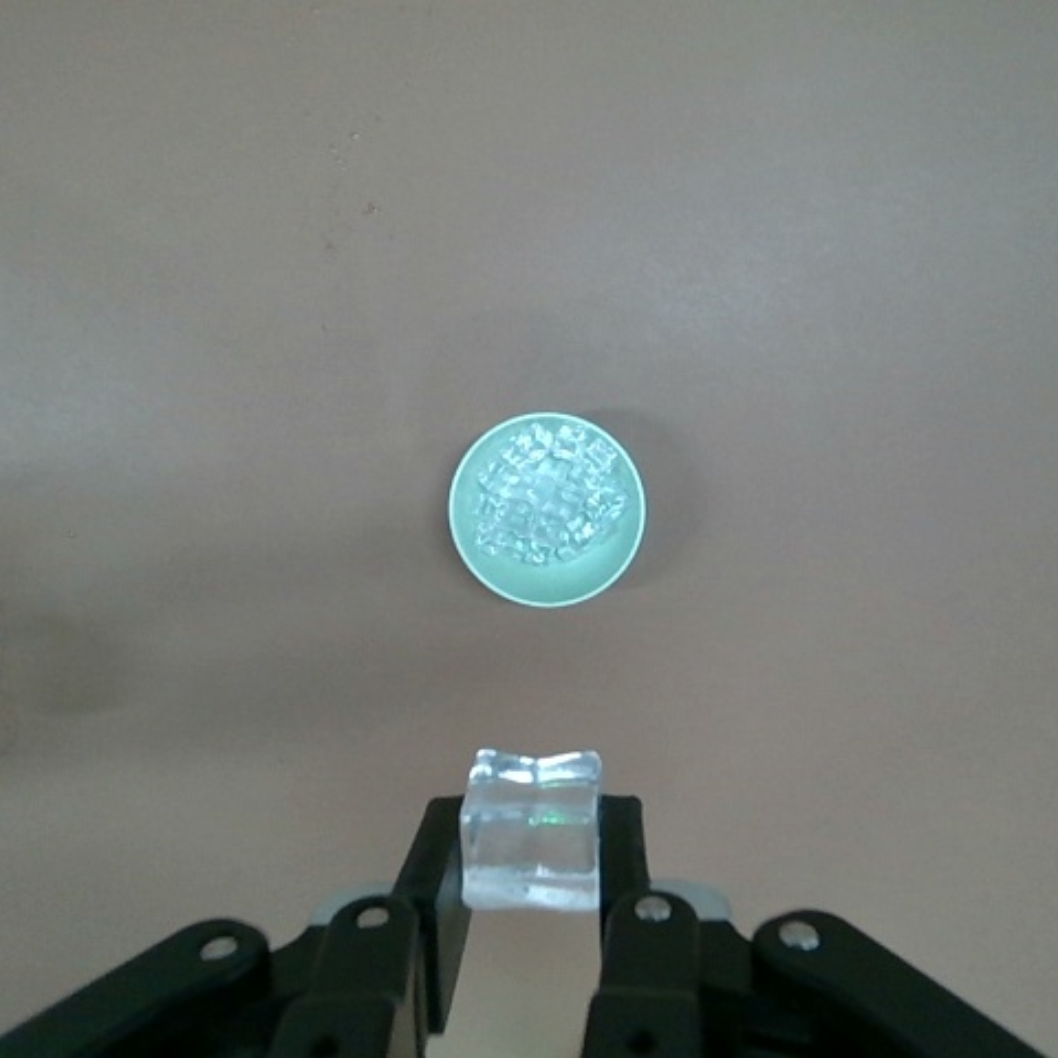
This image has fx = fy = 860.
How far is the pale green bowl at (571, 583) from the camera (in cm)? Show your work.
Real size ≈ 13.6 cm
Opposite edges: (478, 440), (617, 579)
Size in the image = sqrt((617 - 478)^2 + (579 - 440)^2) = 197 px
Distance = focal length * real size / size in the image = 860 * 13.6 / 197 = 59.4 cm
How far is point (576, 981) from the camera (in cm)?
70.5
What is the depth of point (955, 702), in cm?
65.7
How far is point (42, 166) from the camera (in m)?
0.599
